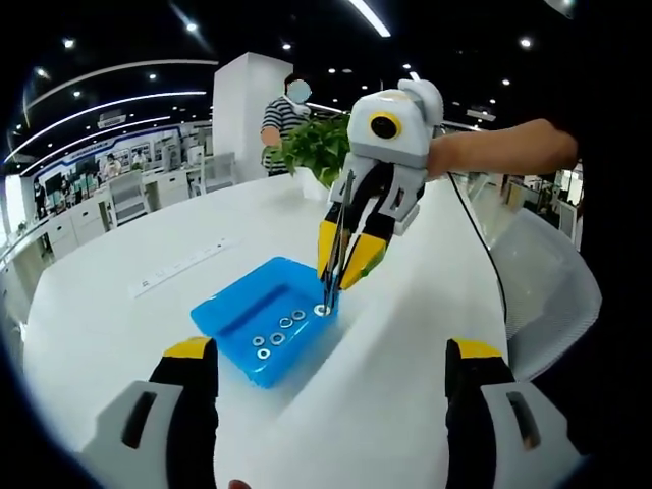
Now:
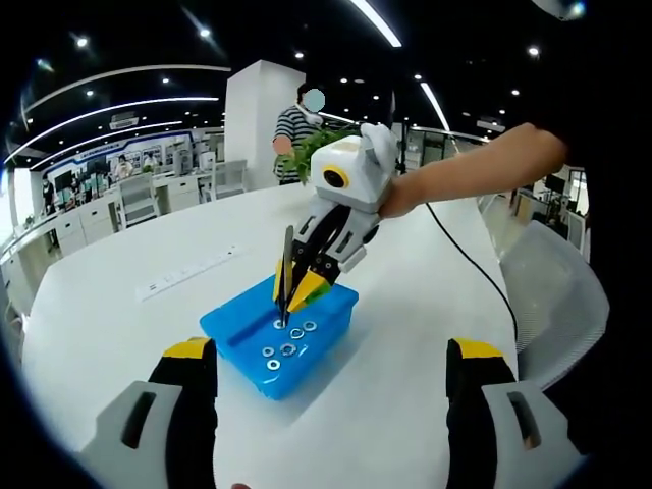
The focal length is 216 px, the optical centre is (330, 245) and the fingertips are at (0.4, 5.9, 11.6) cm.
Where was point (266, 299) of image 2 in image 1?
[256, 288]
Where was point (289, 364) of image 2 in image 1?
[279, 352]
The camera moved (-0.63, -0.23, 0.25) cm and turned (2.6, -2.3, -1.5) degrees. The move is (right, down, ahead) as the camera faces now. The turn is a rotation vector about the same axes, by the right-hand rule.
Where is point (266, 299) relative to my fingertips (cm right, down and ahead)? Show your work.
Match in image 1: (256, 288)
Lens distortion: small
Without the rotation = (256, 288) rotated by (-2.6, 2.3, 1.5) degrees = (264, 296)
Parallax in y = 296 - 299 = -3 px, too small to triangulate
Depth by eye: about 28.9 cm
Right of the camera: about -9.0 cm
Down from the camera: about 7.6 cm
From the fingertips = (right, down, depth) - fingertips = (-9.0, 7.6, 28.9) - (0.4, 5.9, 11.6) = (-9.4, 1.7, 17.3) cm
Between the fingers? no
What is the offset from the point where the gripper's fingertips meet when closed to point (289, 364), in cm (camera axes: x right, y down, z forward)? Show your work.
Match in image 1: (279, 352)
Lens distortion: too large to triangulate
Depth by eye: about 17.0 cm
Right of the camera: about -3.6 cm
Down from the camera: about 10.7 cm
From the fingertips = (right, down, depth) - fingertips = (-3.6, 10.7, 17.0) - (0.4, 5.9, 11.6) = (-4.0, 4.8, 5.4) cm
Between the fingers? no
